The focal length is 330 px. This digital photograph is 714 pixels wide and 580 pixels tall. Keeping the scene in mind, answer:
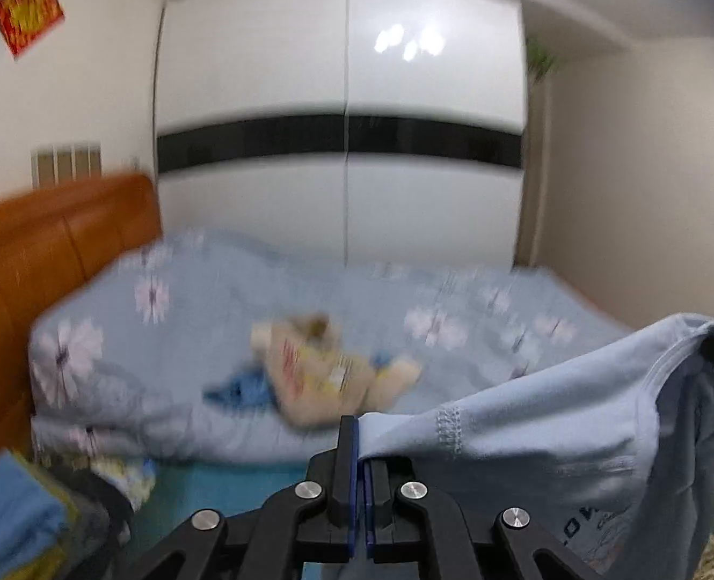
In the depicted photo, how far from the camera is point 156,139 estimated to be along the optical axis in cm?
152.4

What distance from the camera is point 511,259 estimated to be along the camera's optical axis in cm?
192.5

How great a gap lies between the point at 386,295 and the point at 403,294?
7.1 centimetres

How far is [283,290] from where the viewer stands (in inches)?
52.52

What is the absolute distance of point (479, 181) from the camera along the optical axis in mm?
1763

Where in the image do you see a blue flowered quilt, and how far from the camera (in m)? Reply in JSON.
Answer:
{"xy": [358, 304], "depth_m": 1.236}

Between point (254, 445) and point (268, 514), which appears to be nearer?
point (268, 514)

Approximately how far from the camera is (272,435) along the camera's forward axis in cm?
60.1

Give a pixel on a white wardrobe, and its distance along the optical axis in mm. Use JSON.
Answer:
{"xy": [342, 120], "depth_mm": 1607}

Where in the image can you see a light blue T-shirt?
(536, 432)

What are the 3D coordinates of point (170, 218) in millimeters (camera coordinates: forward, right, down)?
(1690, -1084, -453)

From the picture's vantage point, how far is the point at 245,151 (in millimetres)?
1620

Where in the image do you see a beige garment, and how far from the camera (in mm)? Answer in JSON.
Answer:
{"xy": [322, 373], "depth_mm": 707}

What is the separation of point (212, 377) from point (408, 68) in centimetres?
175.8

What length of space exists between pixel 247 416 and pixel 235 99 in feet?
5.396

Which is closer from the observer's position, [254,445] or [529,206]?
[254,445]

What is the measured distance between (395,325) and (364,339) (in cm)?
13.9

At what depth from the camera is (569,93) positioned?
2.265m

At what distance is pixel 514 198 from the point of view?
1.802 meters

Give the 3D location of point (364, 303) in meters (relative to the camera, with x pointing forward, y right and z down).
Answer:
(1.247, 0.027, 0.051)
